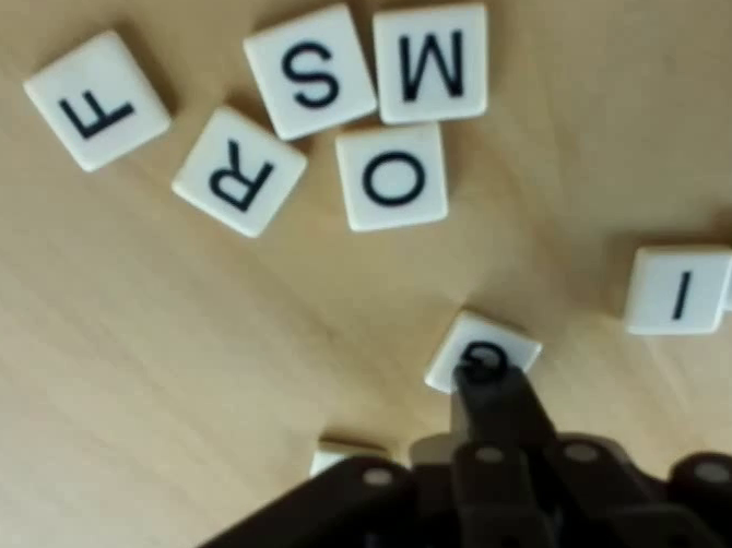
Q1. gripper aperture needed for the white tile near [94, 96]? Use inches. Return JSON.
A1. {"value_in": 0.7}

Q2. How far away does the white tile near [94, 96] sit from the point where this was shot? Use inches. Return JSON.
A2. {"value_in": 5.4}

